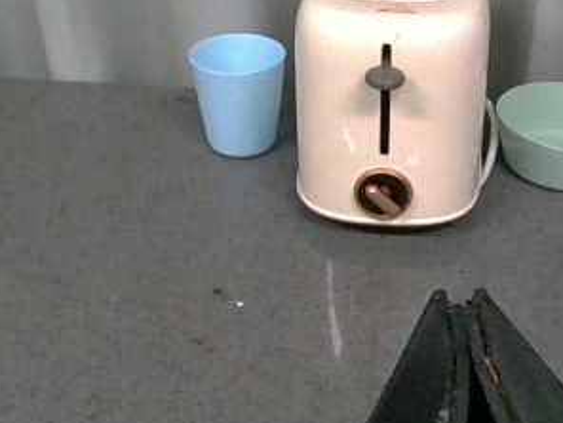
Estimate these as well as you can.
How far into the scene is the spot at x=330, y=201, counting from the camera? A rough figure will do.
54 centimeters.

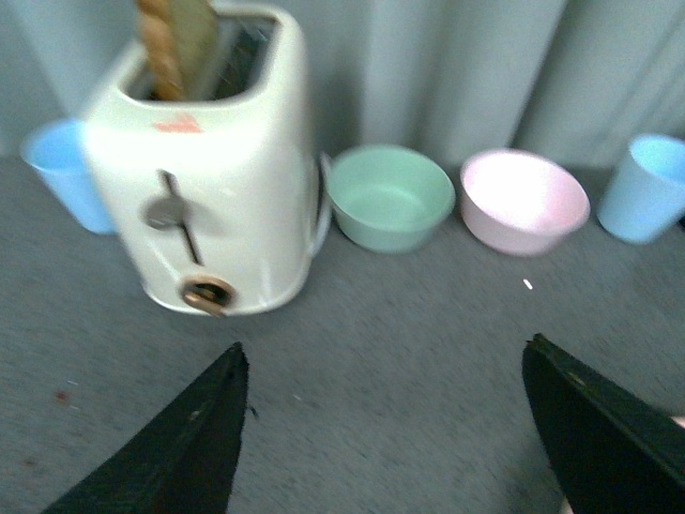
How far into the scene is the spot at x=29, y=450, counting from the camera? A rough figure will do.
27 centimeters.

